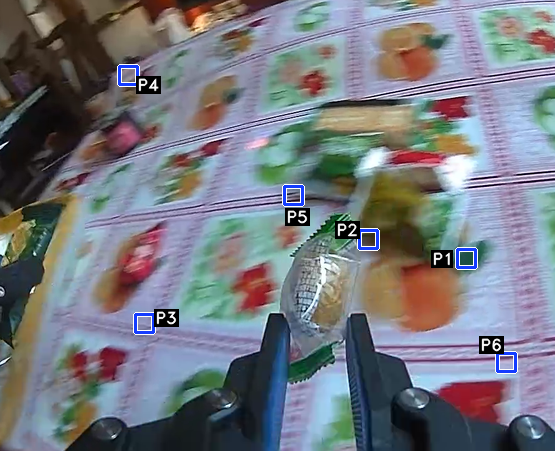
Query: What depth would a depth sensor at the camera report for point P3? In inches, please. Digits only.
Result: 10.9
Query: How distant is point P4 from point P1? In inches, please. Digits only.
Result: 27.9
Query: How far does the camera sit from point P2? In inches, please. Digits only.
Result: 9.6
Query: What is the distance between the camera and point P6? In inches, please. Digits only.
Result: 6.2
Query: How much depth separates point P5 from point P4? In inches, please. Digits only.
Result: 15.2
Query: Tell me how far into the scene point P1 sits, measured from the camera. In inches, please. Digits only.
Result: 8.1
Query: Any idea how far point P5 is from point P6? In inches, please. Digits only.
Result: 7.7
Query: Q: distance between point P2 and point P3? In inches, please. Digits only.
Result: 7.0
